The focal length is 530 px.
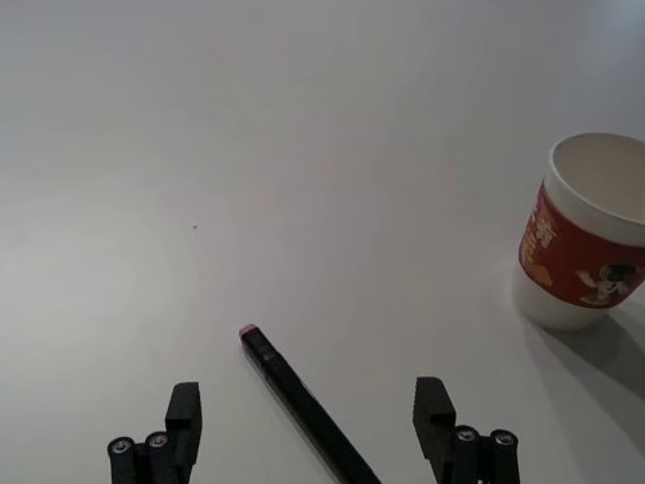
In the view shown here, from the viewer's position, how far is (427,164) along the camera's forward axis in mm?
475

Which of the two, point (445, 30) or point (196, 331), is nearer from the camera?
point (196, 331)

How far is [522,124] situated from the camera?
0.535 meters

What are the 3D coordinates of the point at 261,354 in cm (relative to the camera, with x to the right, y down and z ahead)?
(-3.8, 7.0, 32.5)

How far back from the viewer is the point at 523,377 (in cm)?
34.1

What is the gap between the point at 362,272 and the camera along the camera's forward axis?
387 mm

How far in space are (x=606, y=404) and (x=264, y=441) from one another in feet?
0.704

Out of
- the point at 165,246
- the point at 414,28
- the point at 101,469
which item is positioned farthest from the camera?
the point at 414,28

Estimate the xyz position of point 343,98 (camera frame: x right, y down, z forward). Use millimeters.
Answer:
(20, -143, 538)

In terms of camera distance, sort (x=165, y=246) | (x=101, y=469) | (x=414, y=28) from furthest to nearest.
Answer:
(x=414, y=28)
(x=165, y=246)
(x=101, y=469)

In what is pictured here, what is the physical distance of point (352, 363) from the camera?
1.108ft

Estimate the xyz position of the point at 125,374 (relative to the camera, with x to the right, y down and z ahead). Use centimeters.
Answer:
(-12.2, 8.2, 31.7)

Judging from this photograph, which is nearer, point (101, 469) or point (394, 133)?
point (101, 469)

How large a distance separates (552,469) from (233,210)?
0.279 metres

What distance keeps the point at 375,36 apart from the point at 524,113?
0.647 feet

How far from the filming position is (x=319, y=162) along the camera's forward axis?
0.466 m

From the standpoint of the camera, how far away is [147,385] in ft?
1.032

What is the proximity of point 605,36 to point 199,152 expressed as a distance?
55.0 centimetres

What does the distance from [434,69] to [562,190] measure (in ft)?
1.065

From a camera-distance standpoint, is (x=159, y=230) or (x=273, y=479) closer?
(x=273, y=479)

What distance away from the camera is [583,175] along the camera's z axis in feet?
1.141

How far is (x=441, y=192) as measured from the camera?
0.451 m

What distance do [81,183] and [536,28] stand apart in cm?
58.4
